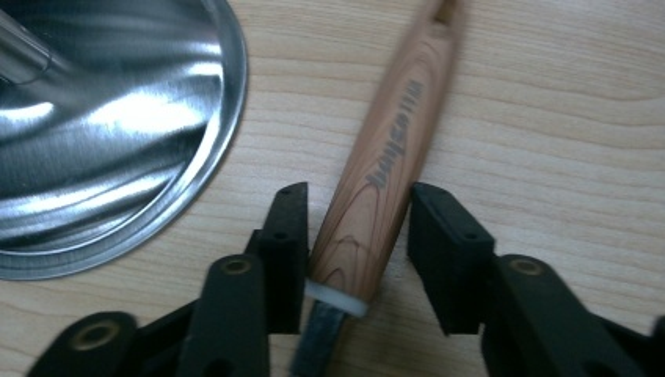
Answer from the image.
estimated 3D distance, the spot at pixel (455, 252) to the spot at pixel (242, 88): 3.9 in
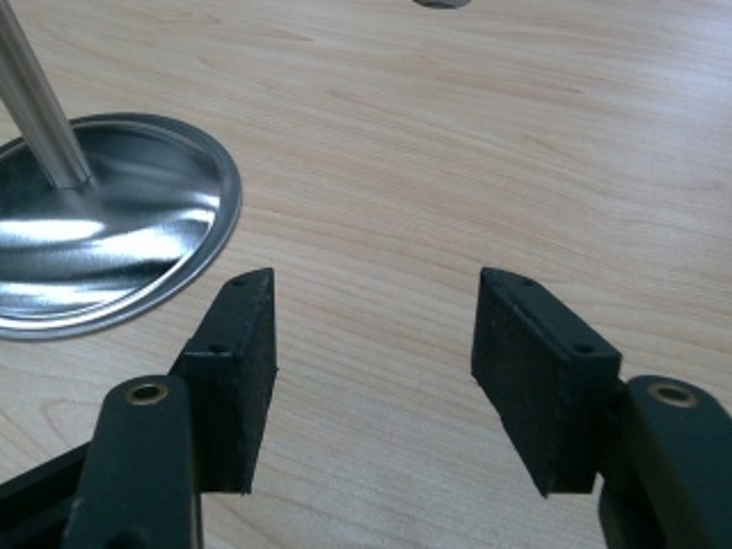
estimated 3D distance, the spot at pixel (266, 261) to the spot at pixel (12, 273): 4.2 in
